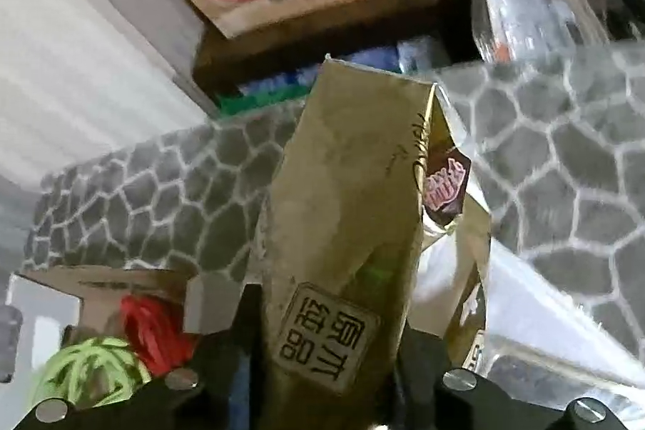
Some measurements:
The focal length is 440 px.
would the printed label at (x=327, y=332) be more than 5 cm across
(yes/no)

No.

